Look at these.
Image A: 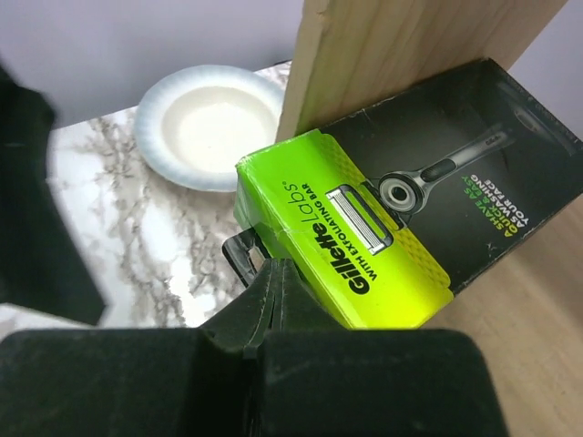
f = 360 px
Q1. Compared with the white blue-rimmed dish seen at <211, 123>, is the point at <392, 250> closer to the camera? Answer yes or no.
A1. Yes

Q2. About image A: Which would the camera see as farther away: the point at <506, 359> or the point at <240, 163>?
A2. I think the point at <506, 359>.

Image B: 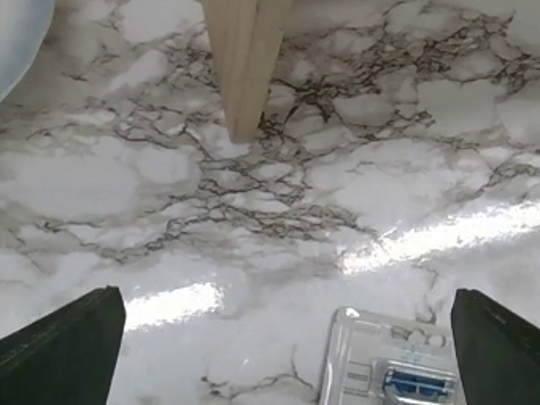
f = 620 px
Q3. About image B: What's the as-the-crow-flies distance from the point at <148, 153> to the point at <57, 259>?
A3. Roughly 8.3 cm in a straight line.

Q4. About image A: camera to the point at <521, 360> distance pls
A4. Around 19.3 cm.

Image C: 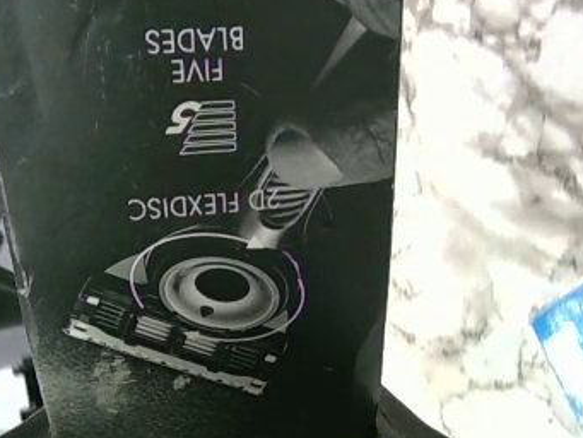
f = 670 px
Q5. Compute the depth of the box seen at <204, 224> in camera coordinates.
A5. Around 9.3 cm.

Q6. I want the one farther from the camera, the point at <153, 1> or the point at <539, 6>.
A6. The point at <539, 6> lies farther out.

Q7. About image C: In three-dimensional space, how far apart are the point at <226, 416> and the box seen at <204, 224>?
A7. It's about 3.1 cm.

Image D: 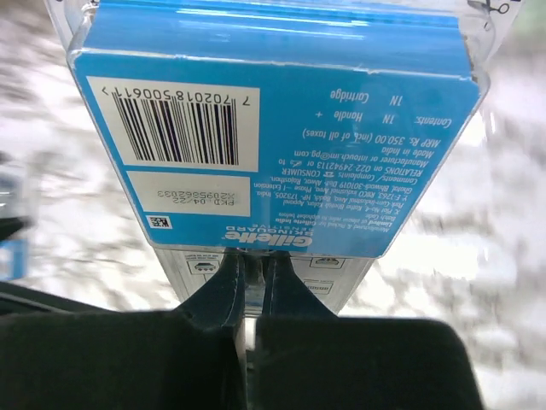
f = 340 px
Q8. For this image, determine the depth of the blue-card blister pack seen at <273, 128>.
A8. 7.6 cm.

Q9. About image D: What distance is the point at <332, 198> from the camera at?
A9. Depth: 9.4 cm.

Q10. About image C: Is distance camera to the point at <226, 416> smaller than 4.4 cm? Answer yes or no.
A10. No

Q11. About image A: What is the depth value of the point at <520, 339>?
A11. About 19.9 cm.

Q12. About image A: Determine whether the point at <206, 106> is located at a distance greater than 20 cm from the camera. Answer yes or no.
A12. Yes

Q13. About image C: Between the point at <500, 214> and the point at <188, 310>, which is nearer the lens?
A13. The point at <188, 310> is closer to the camera.

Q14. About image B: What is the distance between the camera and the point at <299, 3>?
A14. Maybe 42.5 cm.

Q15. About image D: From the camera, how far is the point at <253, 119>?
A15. Around 7.4 cm.

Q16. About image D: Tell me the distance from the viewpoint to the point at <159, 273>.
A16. 46.1 cm, roughly.

